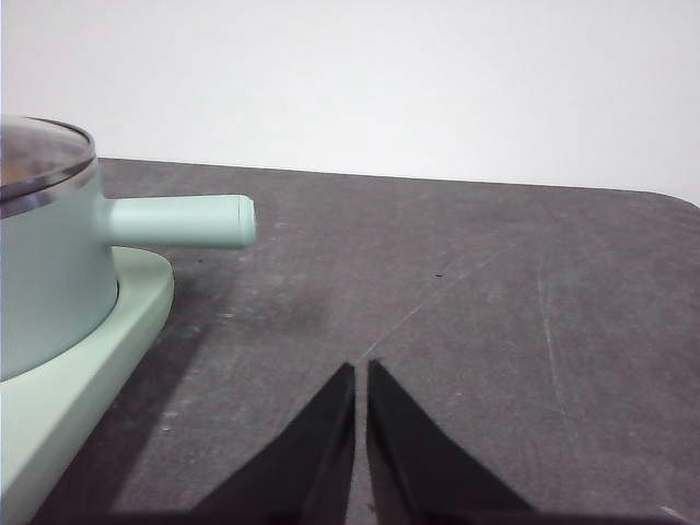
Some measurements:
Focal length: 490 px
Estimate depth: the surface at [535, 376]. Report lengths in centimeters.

35.0

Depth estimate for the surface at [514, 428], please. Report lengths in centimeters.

30.6

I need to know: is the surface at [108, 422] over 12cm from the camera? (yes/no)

yes

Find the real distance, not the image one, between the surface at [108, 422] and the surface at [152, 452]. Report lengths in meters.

0.038

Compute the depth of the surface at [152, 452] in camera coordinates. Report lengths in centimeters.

27.4

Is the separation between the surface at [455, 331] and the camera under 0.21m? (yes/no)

no

